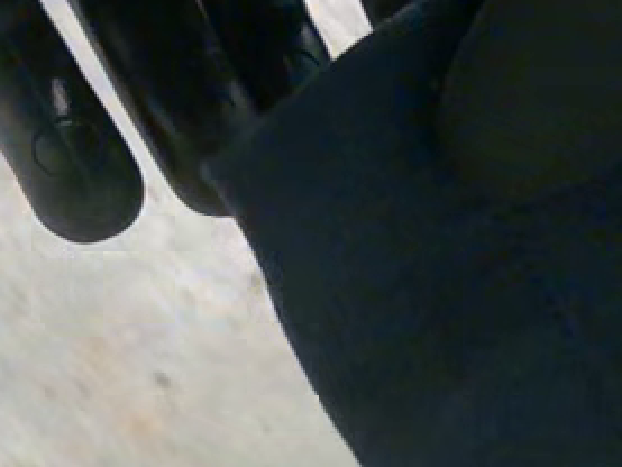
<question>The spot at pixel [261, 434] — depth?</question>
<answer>61.9 cm</answer>
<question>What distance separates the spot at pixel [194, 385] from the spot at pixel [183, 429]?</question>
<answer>3.3 cm</answer>
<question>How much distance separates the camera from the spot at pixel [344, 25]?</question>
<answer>81.3 cm</answer>
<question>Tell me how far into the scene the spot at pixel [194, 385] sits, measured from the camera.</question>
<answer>64.3 cm</answer>
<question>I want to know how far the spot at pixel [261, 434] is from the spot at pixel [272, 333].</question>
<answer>7.4 cm</answer>
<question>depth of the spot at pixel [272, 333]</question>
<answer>65.0 cm</answer>
